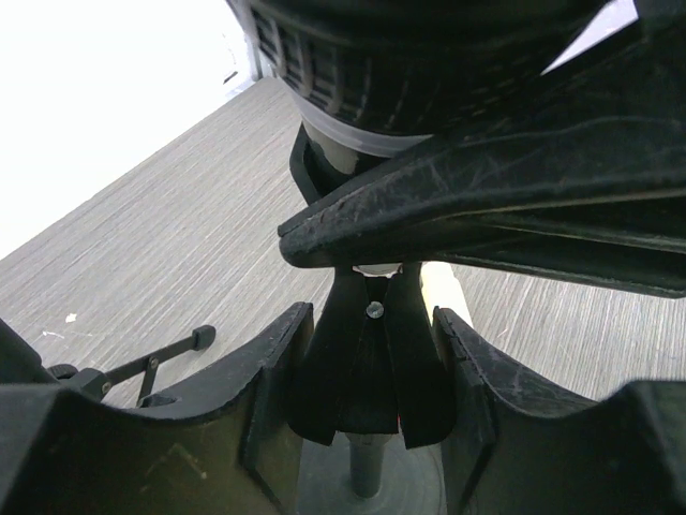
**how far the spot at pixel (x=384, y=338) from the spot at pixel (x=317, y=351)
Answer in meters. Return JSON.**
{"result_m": 0.015}

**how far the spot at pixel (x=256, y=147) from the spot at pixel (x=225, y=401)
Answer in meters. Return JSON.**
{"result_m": 0.478}

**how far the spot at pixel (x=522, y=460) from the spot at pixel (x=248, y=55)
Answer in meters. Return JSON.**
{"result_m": 0.665}

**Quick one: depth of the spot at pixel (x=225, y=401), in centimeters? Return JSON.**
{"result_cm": 7.3}

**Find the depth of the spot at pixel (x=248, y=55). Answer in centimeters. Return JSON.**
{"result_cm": 63.4}

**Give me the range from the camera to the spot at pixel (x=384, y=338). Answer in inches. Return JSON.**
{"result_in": 4.2}

